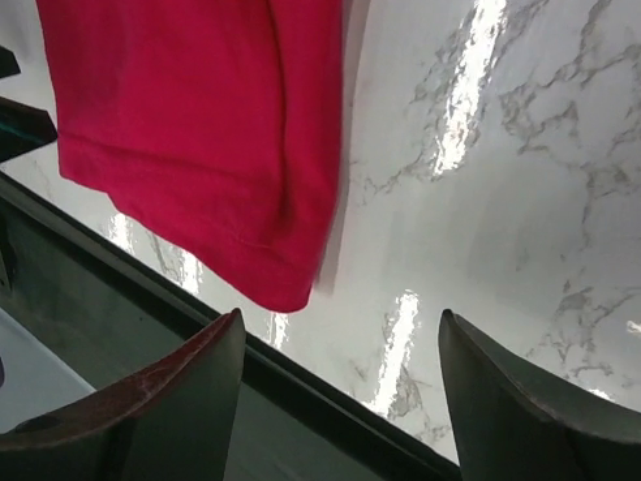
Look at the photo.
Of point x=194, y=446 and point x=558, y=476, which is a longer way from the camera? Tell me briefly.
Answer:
Point x=194, y=446 is the more distant one.
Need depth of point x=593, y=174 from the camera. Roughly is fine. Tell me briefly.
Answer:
About 13 centimetres.
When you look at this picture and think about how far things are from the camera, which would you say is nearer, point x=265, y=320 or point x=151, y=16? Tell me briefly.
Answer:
The closer one is point x=151, y=16.
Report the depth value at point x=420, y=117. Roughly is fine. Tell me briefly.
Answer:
15 centimetres from the camera.
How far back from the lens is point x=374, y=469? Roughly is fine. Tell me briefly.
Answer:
23 centimetres.
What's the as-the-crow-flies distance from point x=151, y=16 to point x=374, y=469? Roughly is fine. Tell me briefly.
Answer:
They're about 21 centimetres apart.
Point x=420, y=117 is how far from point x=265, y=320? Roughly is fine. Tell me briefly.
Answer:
About 12 centimetres apart.
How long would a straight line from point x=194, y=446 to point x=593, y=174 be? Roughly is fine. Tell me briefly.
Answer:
Around 11 centimetres, point to point.
